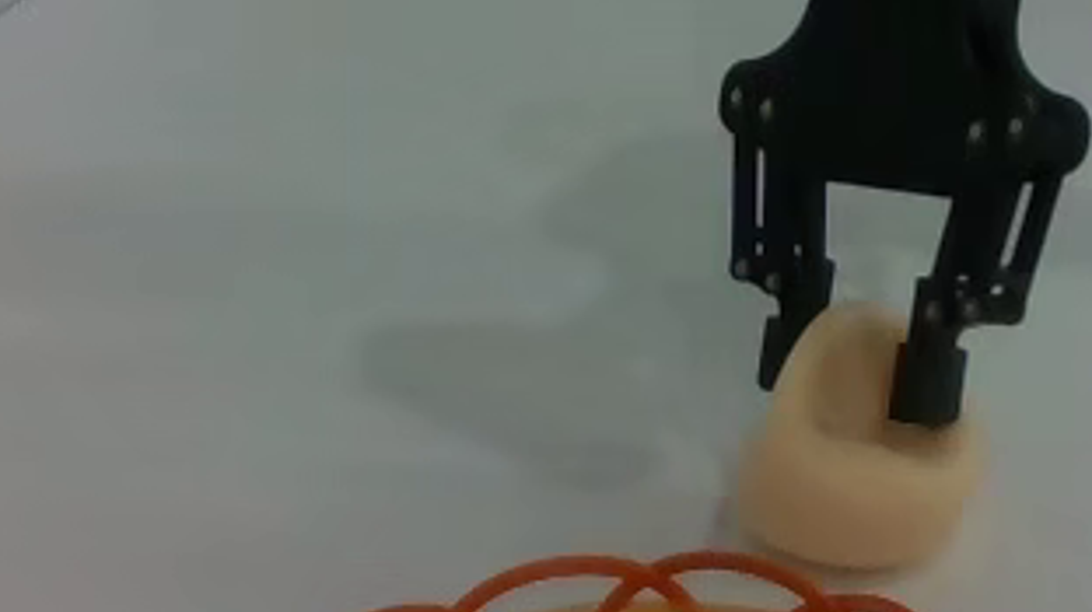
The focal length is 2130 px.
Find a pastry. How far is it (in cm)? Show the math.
Pixel: (855, 480)
Opposite edges: (771, 399), (964, 505)
Size in pixels = √((964 − 771)² + (505 − 399)²) = 220 px
Actual size ≈ 5.0 cm
Depth = focal length × actual size / size in pixels = 2130 × 5.0 / 220 = 48.4 cm
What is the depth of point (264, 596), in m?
0.481
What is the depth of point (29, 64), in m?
0.796
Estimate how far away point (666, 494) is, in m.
0.522
